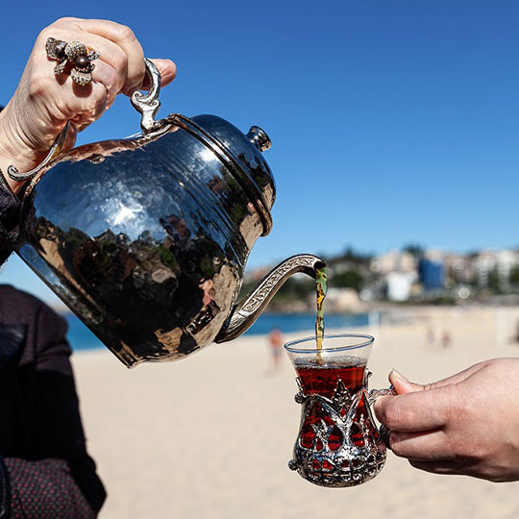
Input: Check the length of the tulip tea glass at (x=336, y=412). In mm, please.
Output: 99 millimeters.
Input: What's the z-distance of the silver teapot at (x=156, y=233) from the camera, in mm?
Output: 488 millimeters.
Input: The tulip tea glass at (x=336, y=412) is how far from the camera, in mm?
Output: 543 millimeters.
Input: Please work out how wide the tulip tea glass at (x=336, y=412) is. In mm, please.
Output: 60 millimeters.
